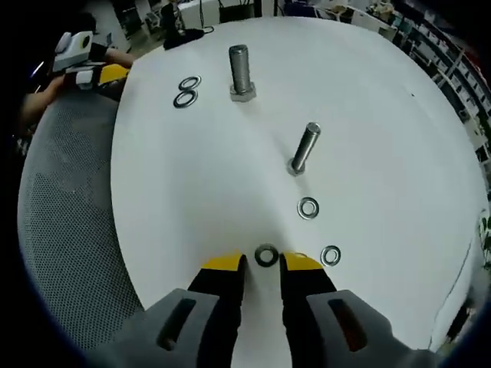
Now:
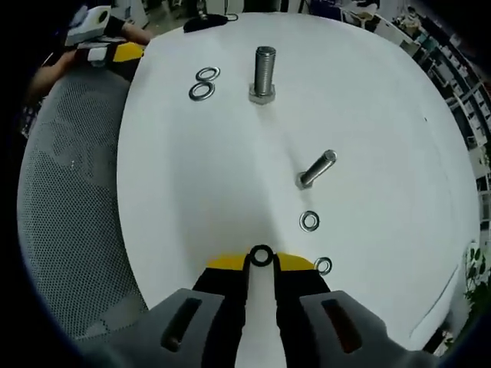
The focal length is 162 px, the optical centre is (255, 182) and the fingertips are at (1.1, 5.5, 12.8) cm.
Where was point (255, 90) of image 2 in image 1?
[235, 88]
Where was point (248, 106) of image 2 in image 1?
[232, 105]
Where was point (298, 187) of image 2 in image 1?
[290, 174]
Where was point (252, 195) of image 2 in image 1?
[245, 190]
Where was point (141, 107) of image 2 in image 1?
[131, 124]
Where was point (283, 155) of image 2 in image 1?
[272, 146]
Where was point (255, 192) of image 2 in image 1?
[248, 187]
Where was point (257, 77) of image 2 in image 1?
[234, 75]
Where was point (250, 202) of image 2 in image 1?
[244, 197]
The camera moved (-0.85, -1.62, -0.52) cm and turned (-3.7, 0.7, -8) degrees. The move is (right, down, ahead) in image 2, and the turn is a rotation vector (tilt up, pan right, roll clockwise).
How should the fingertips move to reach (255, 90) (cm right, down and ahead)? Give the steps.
Match in image 1: (235, 88)
Lens distortion: large, but it has little effect on this depth
With the camera's turn undone = (235, 88) rotated by (3.7, -0.7, 8) degrees = (247, 71)
Disparity in y = 71 - 90 = -19 px
Pixels from centre = 71 - 182 = -111 px
Depth = (focal length · move down - pixels from centre · move ahead) / disparity = (162 · (-1.62) - (-111) · (-0.52)) / (-19) = (-262.44 - 57.72) / (-19) = -320.16 / (-19) = 16.9 cm
Right of the camera ≈ 0.1 cm
Down from the camera ≈ -11.0 cm
From the fingertips = (right, down, depth) - fingertips = (0.1, -11.0, 16.9) - (1.1, 5.5, 12.8) = (-1.0, -16.5, 4.1) cm
Between the fingers? no
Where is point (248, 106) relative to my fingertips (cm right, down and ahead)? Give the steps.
Match in image 1: (232, 105)
Lens distortion: small
With the camera's turn undone = (232, 105) rotated by (3.7, -0.7, 8) degrees = (241, 89)
Disparity in y = 89 - 106 = -17 px
Pixels from centre = 89 - 182 = -93 px
Depth = (focal length · move down - pixels from centre · move ahead) / disparity = (162 · (-1.62) - (-93) · (-0.52)) / (-17) = (-262.44 - 48.36) / (-17) = -310.8 / (-17) = 18.3 cm
Right of the camera ≈ -0.7 cm
Down from the camera ≈ -9.5 cm
From the fingertips = (right, down, depth) - fingertips = (-0.7, -9.5, 18.3) - (1.1, 5.5, 12.8) = (-1.8, -15.0, 5.5) cm
Between the fingers? no
